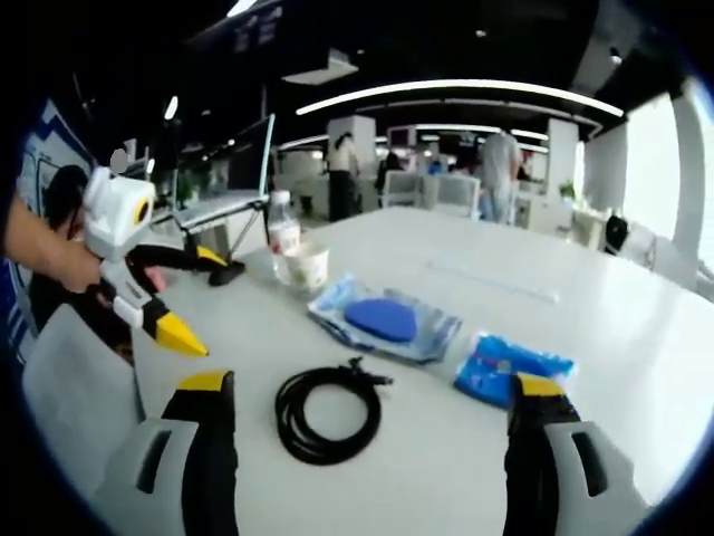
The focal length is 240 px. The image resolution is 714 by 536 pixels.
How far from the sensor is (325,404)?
0.213 m

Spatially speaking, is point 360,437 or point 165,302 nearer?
point 360,437

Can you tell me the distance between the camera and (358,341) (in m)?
0.295

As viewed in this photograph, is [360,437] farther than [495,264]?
No

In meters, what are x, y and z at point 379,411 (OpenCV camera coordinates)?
(0.011, 0.132, 0.195)

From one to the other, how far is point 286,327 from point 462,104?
595.6 centimetres

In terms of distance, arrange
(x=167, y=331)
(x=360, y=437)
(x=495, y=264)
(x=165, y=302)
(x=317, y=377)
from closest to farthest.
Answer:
(x=167, y=331), (x=360, y=437), (x=317, y=377), (x=165, y=302), (x=495, y=264)

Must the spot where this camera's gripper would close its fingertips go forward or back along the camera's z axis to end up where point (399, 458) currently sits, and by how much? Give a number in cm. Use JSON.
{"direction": "forward", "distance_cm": 3.0}

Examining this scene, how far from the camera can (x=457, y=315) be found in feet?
1.139

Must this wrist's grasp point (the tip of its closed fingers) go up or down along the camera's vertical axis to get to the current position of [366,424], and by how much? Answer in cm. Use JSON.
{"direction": "down", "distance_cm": 8.8}

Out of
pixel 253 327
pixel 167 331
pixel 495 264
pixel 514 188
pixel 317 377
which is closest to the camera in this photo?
pixel 167 331

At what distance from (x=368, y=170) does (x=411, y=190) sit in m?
2.547

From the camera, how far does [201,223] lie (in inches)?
18.49

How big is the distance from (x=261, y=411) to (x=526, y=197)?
3.387m

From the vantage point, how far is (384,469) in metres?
0.148

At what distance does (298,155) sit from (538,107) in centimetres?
537.1

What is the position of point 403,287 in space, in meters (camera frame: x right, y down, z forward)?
(0.065, 0.029, 0.433)

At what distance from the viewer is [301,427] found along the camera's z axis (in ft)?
0.584

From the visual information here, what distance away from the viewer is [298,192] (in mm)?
4571

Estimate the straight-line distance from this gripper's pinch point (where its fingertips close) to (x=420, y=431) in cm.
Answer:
11.6

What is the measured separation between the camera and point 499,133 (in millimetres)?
2011

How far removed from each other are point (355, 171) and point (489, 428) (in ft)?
12.183

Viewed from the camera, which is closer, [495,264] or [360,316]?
[360,316]

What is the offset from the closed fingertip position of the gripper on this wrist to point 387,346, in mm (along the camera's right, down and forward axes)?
(13, 37, 154)

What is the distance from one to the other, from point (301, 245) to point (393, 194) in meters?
2.569

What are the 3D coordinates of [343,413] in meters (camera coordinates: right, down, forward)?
(-0.025, 0.140, 0.203)

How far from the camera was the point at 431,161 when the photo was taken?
3.417 metres
